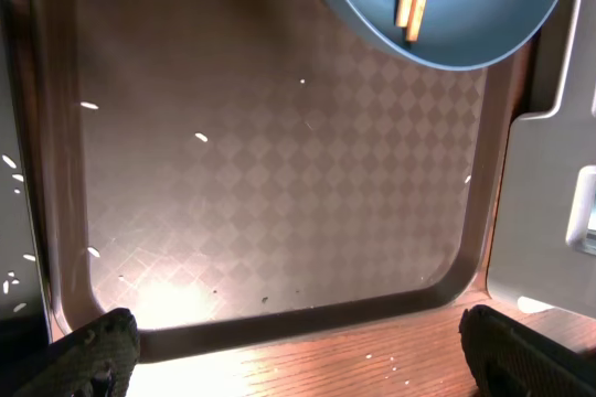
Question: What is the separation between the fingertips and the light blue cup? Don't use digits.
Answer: twenty-three centimetres

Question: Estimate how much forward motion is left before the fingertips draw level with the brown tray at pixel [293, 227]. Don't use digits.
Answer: thirteen centimetres

